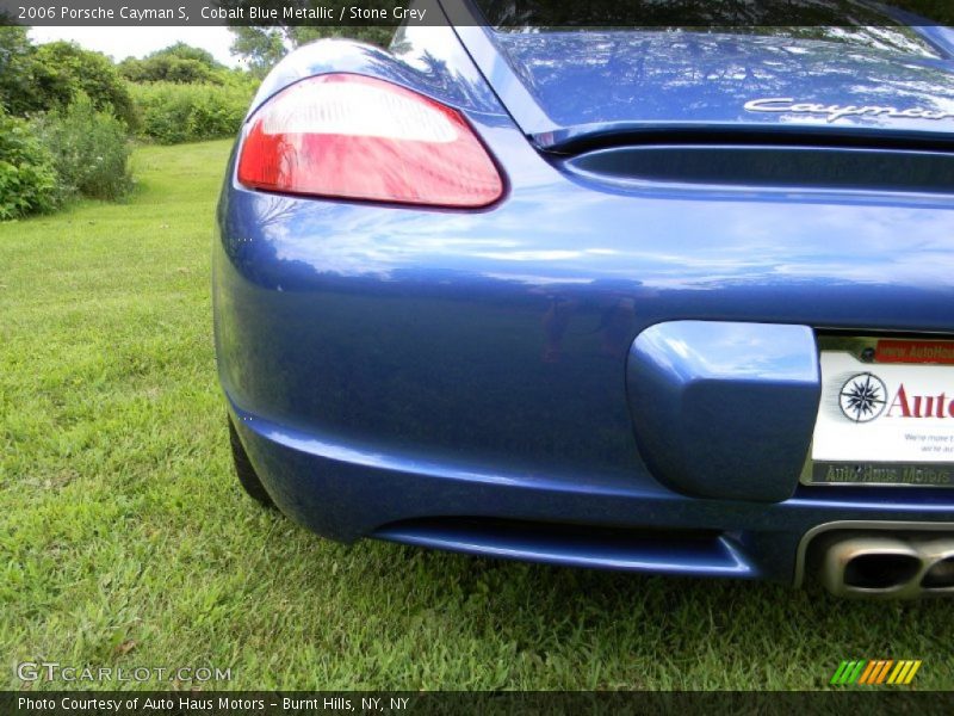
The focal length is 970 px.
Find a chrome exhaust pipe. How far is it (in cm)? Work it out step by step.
Position in the image: (872, 567)
Endpoints: (822, 563), (921, 571)
Size in pixels = sqrt((921 - 822)**2 + (571 - 563)**2) = 99 px
Actual size ~ 10.6 cm
Depth = focal length * actual size / size in pixels = 970 * 10.6 / 99 = 103.9 cm
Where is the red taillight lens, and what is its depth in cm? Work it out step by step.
Position in the image: (367, 146)
Endpoints: (248, 131), (496, 167)
Size in pixels = sqrt((496 - 248)**2 + (167 - 131)**2) = 251 px
Actual size ~ 27.3 cm
Depth = focal length * actual size / size in pixels = 970 * 27.3 / 251 = 105.5 cm
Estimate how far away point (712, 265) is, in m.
0.965
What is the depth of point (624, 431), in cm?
99.9
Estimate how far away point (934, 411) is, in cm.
102.0
